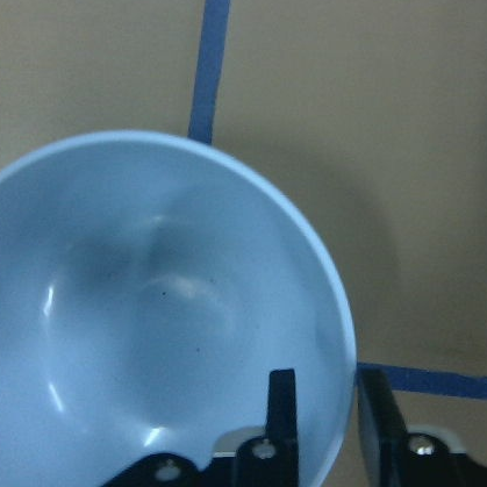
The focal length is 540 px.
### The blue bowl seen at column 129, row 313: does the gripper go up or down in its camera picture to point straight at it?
Up.

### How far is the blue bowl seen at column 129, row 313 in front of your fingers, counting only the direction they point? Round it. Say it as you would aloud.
Four centimetres.

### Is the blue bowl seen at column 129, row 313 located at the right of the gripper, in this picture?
No.

